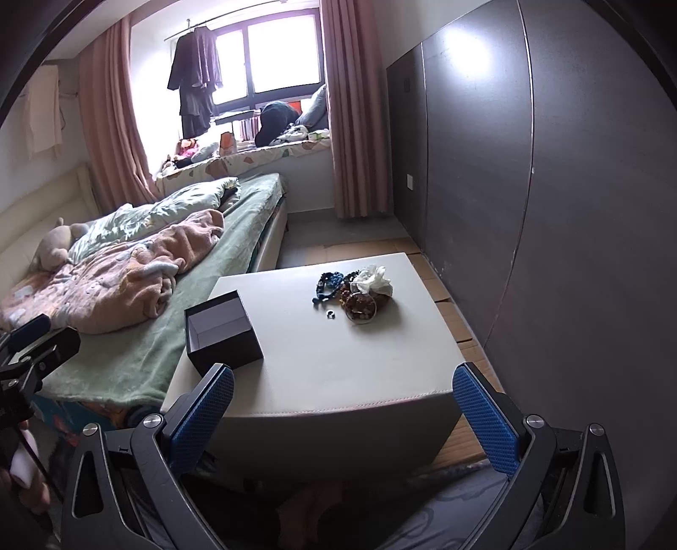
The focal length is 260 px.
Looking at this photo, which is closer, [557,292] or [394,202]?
[557,292]

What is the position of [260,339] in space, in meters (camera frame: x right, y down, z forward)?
(-0.132, 0.078, 0.402)

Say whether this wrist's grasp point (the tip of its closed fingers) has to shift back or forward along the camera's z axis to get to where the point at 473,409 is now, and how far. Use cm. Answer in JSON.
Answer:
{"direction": "back", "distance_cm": 4.4}

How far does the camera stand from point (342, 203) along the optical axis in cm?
180.7

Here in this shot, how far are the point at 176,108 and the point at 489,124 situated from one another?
115.50 inches

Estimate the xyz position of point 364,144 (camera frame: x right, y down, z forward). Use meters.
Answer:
(0.149, -0.999, 1.581)

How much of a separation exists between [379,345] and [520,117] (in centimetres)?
66.8

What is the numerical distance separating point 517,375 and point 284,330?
2.254ft

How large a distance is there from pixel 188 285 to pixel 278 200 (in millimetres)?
1077

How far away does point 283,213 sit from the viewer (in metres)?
1.69

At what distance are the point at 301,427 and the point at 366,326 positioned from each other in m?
0.18

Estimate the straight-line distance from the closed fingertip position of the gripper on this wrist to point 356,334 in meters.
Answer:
0.27

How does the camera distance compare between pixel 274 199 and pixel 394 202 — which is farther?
pixel 394 202

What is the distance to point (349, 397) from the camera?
30.0 cm

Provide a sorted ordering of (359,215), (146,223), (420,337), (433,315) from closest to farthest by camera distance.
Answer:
(420,337) → (433,315) → (146,223) → (359,215)

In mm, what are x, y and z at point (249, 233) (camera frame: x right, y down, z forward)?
(-341, -212, 902)

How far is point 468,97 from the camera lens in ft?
2.07

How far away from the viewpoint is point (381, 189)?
1806 millimetres

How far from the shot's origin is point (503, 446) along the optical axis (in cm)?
6.0

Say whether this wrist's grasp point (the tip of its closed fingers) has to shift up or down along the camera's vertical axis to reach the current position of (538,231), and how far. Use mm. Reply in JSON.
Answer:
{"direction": "up", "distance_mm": 185}

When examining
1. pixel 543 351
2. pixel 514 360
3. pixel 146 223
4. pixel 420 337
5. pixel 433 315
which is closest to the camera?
pixel 420 337

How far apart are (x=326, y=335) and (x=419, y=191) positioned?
121.7cm

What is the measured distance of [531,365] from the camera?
0.56 meters

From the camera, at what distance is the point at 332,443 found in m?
0.34

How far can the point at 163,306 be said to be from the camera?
48.9 cm

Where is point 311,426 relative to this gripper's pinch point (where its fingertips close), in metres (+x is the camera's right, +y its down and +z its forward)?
(-0.040, 0.135, 0.168)

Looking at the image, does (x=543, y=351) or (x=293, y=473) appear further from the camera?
(x=543, y=351)
